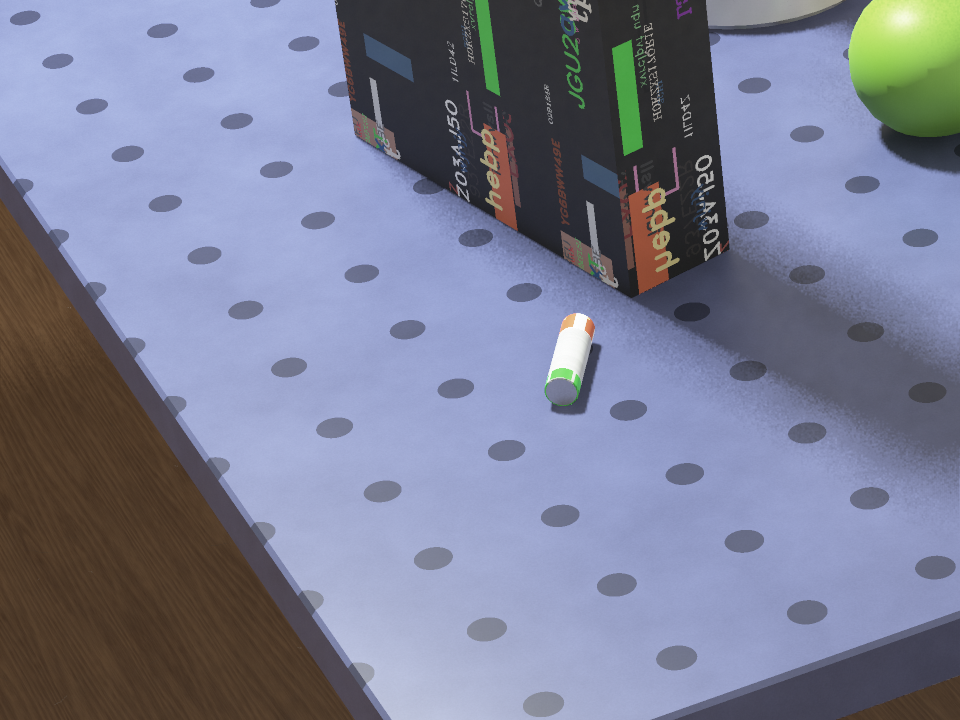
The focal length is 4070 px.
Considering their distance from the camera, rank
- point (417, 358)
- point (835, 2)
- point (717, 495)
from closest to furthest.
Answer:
point (717, 495) < point (417, 358) < point (835, 2)

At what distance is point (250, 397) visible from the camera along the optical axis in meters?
1.713

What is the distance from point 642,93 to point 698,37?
35 millimetres

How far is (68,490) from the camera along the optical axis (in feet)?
11.073

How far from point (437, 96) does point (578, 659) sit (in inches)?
14.51

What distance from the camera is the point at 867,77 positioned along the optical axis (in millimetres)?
1805

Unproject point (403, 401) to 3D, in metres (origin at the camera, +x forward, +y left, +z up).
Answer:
(1.697, 0.032, -0.017)

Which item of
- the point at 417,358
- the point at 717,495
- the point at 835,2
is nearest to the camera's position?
the point at 717,495

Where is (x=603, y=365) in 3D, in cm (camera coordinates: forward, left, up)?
(170.3, -5.2, -0.2)

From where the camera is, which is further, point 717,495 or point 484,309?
point 484,309

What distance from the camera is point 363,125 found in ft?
6.179

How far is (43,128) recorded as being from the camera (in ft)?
6.354

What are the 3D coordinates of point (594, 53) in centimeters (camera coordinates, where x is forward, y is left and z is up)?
(168.6, -4.7, 12.7)

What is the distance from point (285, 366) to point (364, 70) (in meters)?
0.190

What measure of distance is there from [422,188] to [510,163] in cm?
7.5

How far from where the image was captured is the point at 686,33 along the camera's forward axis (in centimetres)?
170.4

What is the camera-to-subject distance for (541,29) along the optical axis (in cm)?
171.4

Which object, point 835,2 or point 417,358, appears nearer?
point 417,358

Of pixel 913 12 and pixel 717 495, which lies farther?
pixel 913 12

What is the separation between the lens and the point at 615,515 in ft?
5.277

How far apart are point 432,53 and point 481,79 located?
0.122 ft

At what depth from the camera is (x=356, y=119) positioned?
188.7 centimetres

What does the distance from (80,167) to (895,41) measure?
38.8 centimetres
